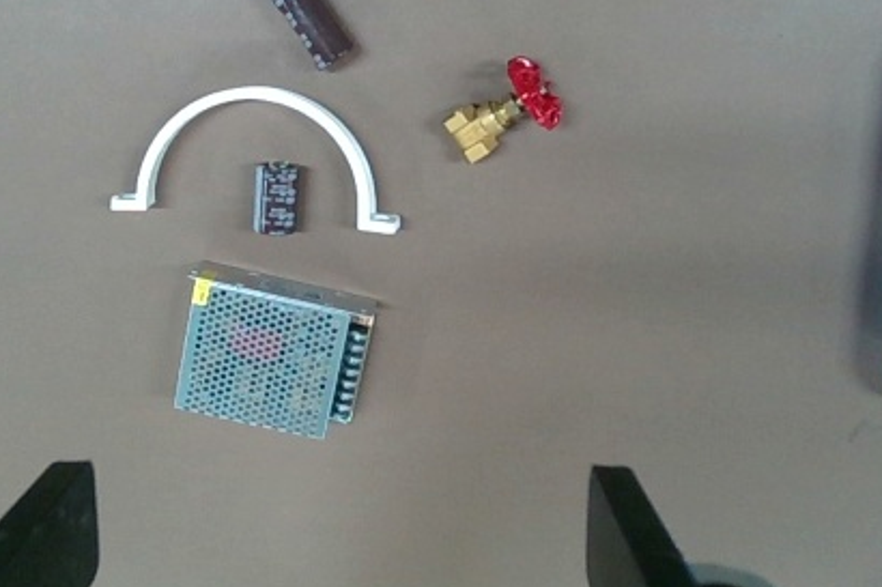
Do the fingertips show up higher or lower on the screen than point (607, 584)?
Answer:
In the camera image, the fingertips appear higher than point (607, 584).
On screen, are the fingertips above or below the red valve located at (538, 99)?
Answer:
In the image, the fingertips are below the red valve located at (538, 99).
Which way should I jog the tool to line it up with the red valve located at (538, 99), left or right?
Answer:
That's right.
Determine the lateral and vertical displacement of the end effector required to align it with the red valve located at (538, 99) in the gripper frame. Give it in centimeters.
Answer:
Go 10.1 cm to the right and 9.1 cm up.
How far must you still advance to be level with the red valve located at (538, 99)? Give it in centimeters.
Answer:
37.1 cm ahead.
